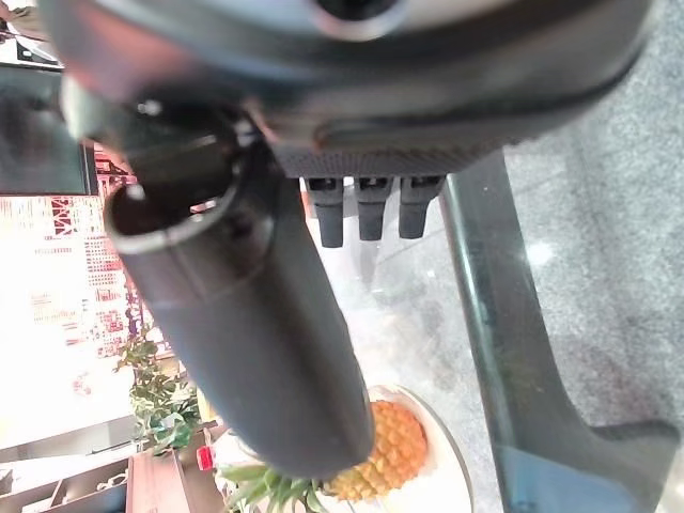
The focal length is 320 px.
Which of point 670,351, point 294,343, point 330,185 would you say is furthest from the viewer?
point 670,351

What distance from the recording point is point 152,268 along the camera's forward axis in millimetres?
52

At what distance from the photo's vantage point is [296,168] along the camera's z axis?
66 millimetres

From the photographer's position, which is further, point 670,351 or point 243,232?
point 670,351

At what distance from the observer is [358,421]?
0.310 ft

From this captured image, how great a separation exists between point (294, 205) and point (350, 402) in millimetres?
55

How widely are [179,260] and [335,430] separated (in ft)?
0.20

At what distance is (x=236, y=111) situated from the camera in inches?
1.96

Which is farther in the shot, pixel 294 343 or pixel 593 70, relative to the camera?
pixel 294 343

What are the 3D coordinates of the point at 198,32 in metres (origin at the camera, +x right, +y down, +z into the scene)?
(-0.018, -0.029, 0.040)

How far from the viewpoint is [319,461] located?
0.303 feet

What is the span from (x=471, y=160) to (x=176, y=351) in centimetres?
7.2

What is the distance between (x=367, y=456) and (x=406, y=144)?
3.95 inches

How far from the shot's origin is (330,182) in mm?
111

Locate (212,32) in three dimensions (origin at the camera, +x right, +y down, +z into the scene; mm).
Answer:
(-16, -29, 40)

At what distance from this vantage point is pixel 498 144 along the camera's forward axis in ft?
0.18

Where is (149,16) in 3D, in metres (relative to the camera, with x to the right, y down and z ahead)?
(-0.023, -0.030, 0.039)

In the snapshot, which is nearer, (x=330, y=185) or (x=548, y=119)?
(x=548, y=119)

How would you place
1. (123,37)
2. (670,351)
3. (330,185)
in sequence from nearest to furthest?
(123,37) < (330,185) < (670,351)

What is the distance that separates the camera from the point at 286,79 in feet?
0.15

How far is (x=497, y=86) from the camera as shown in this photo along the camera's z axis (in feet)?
0.15

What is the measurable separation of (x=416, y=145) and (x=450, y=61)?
14 millimetres

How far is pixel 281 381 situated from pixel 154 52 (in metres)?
0.06
